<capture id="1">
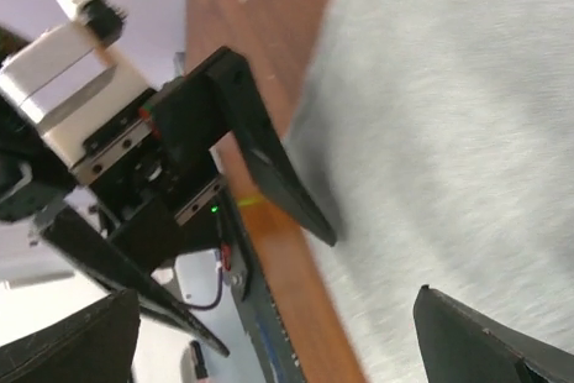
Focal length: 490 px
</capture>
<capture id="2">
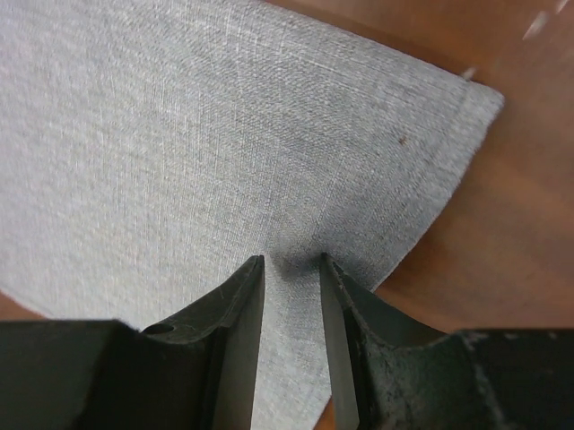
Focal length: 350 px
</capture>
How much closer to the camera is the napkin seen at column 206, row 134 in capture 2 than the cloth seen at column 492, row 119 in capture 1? 3.4 centimetres
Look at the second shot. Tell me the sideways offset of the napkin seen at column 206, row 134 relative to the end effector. Left: 3.5 centimetres
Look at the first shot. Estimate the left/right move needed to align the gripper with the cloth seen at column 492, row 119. Right: 8.0 centimetres
